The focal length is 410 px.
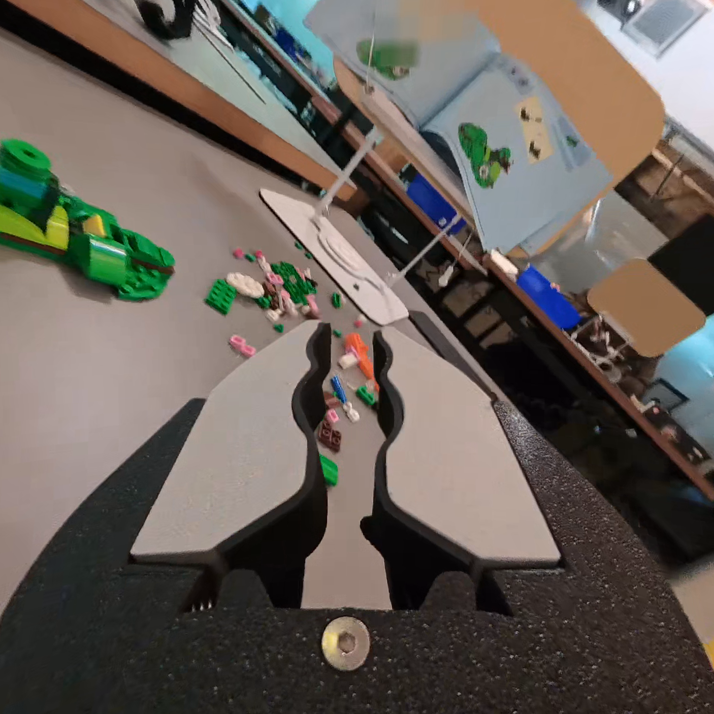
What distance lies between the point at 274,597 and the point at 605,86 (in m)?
0.576

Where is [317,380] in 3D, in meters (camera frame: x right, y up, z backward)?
(-0.010, -0.006, -0.104)

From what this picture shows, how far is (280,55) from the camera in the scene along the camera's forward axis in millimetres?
2124

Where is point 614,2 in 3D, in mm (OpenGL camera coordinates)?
(1985, 2732, -3226)

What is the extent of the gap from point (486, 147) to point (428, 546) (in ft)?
1.500

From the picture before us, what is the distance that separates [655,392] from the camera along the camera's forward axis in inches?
98.03

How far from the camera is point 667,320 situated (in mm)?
1495

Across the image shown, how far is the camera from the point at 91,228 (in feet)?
0.675

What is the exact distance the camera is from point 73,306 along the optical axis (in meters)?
0.184

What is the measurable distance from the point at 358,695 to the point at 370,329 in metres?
0.408

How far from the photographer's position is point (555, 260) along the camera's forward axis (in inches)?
149.90

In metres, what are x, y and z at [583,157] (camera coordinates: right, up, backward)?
(0.251, 0.221, -0.462)

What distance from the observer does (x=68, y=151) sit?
26.7 cm

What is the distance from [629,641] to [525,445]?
3.5 centimetres

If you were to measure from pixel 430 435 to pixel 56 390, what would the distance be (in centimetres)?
14.6

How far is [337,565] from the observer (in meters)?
0.192

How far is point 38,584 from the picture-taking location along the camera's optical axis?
0.188ft

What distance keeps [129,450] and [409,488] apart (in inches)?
5.11
